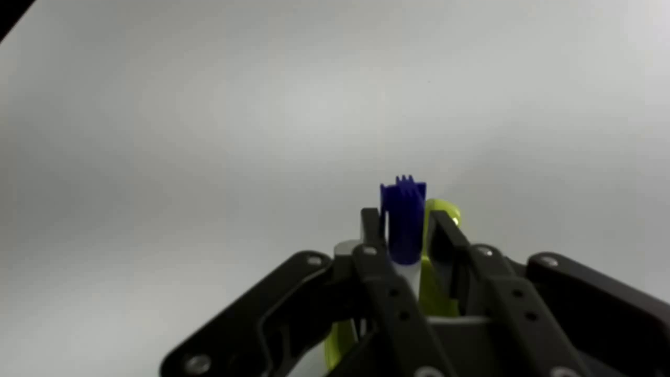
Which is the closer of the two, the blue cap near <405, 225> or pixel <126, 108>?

The blue cap near <405, 225>.

